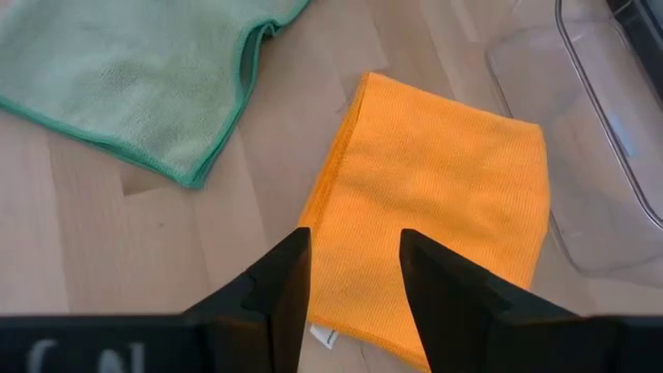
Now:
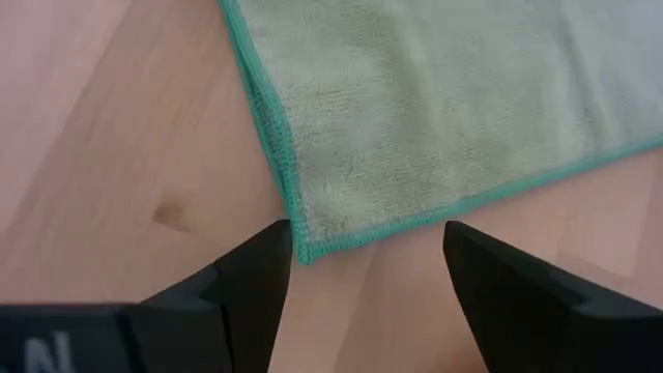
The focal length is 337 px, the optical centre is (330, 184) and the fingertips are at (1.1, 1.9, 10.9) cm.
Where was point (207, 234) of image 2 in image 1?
[155, 186]
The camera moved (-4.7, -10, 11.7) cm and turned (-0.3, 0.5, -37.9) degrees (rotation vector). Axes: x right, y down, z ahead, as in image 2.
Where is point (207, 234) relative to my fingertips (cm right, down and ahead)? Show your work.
Same point in image 1: (155, 186)
Lens distortion: small
With the camera's turn undone = (155, 186) rotated by (0.3, -0.5, 37.9) degrees = (188, 75)
Shift in y = 75 - 234 = -159 px
Pixels from centre = 75 - 184 = -109 px
Depth = (focal length * move down - pixels from centre * move ahead) / shift = (337 * (-10) - (-109) * 11.7) / (-159) = (-3370 - (-1275.3)) / (-159) = -2094.7 / (-159) = 13.2 cm
Right of the camera = (x - centre x) * depth / focal length = (207 - 330) * 13.2 / 337 = -4.8 cm
Down from the camera = (y - centre y) * depth / focal length = (234 - 184) * 13.2 / 337 = 2.0 cm
Offset = (right, down, depth) - fingertips = (-4.8, 2.0, 13.2) - (1.1, 1.9, 10.9) = (-5.9, 0.1, 2.3) cm
If I closed now, would that point be between the fingertips? no
